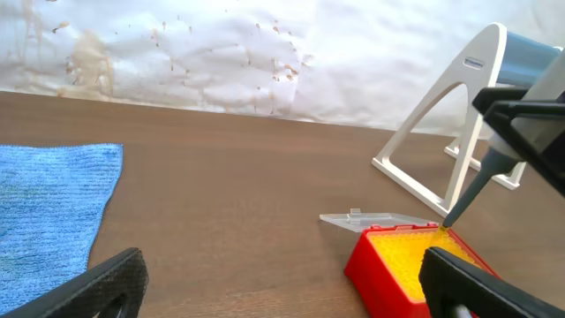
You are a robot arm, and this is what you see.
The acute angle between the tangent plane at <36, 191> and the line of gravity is 89 deg.
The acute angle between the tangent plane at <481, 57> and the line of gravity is 7 deg.
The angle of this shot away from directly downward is 60 deg.
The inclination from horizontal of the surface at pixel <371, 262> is 82 deg.
